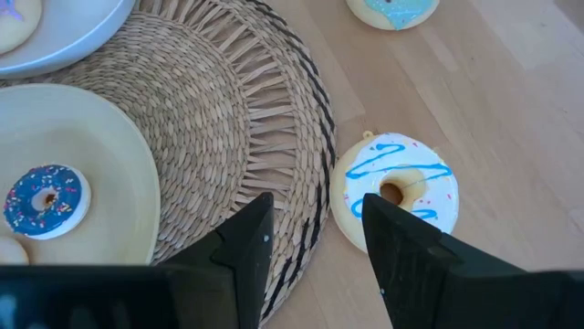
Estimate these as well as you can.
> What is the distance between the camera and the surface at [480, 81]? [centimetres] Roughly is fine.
24 cm
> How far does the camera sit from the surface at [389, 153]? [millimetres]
195 mm
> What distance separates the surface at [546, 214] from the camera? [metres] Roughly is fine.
0.21 m
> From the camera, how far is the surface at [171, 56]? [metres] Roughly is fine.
0.25 m
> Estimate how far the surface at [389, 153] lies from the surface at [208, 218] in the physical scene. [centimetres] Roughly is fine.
13 cm
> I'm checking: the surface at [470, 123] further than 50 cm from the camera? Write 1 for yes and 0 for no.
0
